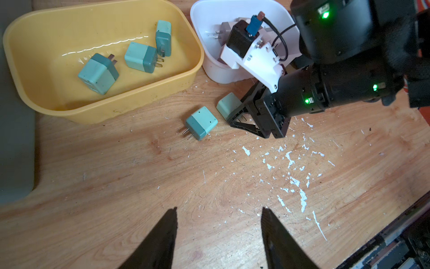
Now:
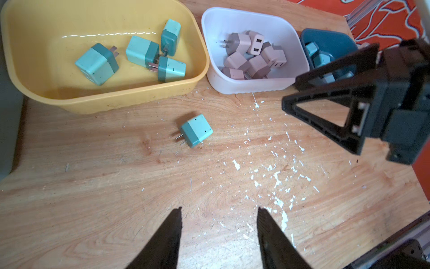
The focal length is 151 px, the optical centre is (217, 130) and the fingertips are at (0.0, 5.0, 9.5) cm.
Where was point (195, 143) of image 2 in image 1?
[202, 135]
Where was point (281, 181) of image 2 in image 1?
[294, 160]
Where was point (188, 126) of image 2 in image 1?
[193, 120]
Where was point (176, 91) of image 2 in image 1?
[176, 86]
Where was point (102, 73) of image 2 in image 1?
[104, 81]
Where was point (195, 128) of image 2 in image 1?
[200, 120]
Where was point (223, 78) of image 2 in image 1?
[219, 67]
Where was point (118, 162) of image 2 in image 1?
[131, 165]
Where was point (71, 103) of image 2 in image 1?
[78, 112]
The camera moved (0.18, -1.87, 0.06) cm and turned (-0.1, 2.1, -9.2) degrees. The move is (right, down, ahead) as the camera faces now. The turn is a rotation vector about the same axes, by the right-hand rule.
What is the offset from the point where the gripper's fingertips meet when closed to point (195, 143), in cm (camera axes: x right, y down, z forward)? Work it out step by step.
In image 1: (202, 135)
Lens distortion: small
Corrected for the turn = (202, 135) rotated by (0.1, -2.1, 9.2) degrees = (196, 132)
Shift in y = 132 − 143 = -11 px
Pixels from centre = 132 − 130 = 2 px
Depth = (focal length × move down − pixels from centre × move ahead) / shift = (151 × (-1.87) − 2 × 0.06) / (-11) = (-282.37 − 0.12) / (-11) = -282.49 / (-11) = 25.7 cm
Right of the camera = (x − centre x) × depth / focal length = (195 − 217) × 25.7 / 151 = -3.7 cm
Down from the camera = (y − centre y) × depth / focal length = (143 − 130) × 25.7 / 151 = 2.2 cm
From the fingertips = (right, down, depth) − fingertips = (-3.7, 2.2, 25.7) − (0.0, 5.0, 9.5) = (-3.7, -2.8, 16.2) cm
Is that point where the fingertips would close? no
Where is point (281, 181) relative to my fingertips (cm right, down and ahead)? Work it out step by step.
In image 1: (294, 160)
Lens distortion: small, but non-square pixels can throw off triangulation
Depth ≈ 31.8 cm
Right of the camera ≈ 13.6 cm
Down from the camera ≈ 10.1 cm
From the fingertips = (right, down, depth) − fingertips = (13.6, 10.1, 31.8) − (0.0, 5.0, 9.5) = (13.6, 5.1, 22.3) cm
Is that point where the fingertips would close? no
